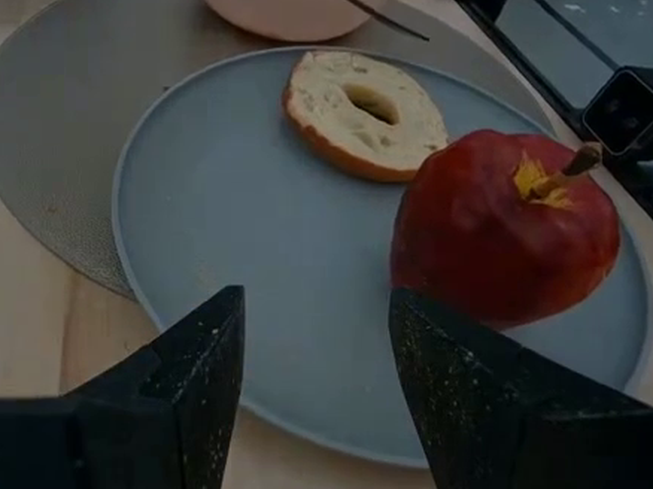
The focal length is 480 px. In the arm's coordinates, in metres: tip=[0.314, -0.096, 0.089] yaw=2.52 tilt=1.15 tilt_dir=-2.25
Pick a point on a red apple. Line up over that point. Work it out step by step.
Red apple: at (506, 239)
Where the gripper would land: (276, 464)
Error right in the image ≈ 0.065 m
Error up in the image ≈ 0.045 m
Image right, in the arm's axes = (cos(yaw), sin(yaw)) = (cos(2.52), sin(2.52)) = (-0.813, 0.582)
Image up, in the arm's axes = (-sin(yaw), cos(yaw)) = (-0.582, -0.813)
Move = error right * image right + error up * image up = 0.065 * (-0.813, 0.582) + 0.045 * (-0.582, -0.813) = (-0.079, 0.001) m
New position = tip + move = (0.314, -0.096) + (-0.079, 0.001) = (0.235, -0.095) m
Length of the move = sqrt((-0.079)^2 + 0.001^2) = 0.079 m
Lined up to begin with (within 0.02 m)? 0.079 >= 0.02, so no
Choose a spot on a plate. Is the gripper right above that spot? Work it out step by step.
Plate: at (240, 213)
Where the gripper would land: (276, 464)
Error right in the image ≈ -0.021 m
Error up in the image ≈ 0.114 m
Image right, in the arm's axes = (cos(yaw), sin(yaw)) = (cos(2.52), sin(2.52)) = (-0.813, 0.582)
Image up, in the arm's axes = (-sin(yaw), cos(yaw)) = (-0.582, -0.813)
Move = error right * image right + error up * image up = -0.021 * (-0.813, 0.582) + 0.114 * (-0.582, -0.813) = (-0.049, -0.105) m
New position = tip + move = (0.314, -0.096) + (-0.049, -0.105) = (0.265, -0.201) m
Length of the move = sqrt((-0.049)^2 + (-0.105)^2) = 0.116 m
Lined up (within 0.02 m)? 0.116 >= 0.02, so no
